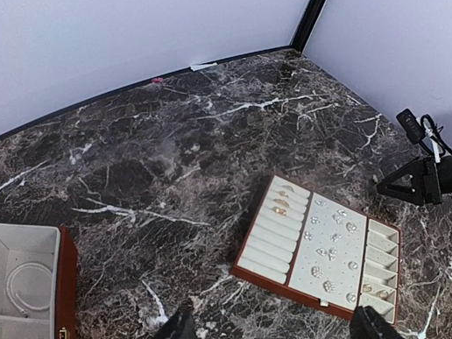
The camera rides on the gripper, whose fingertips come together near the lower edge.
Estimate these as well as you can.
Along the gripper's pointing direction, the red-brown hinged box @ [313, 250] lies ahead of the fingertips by eight inches.
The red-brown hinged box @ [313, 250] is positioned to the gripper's right.
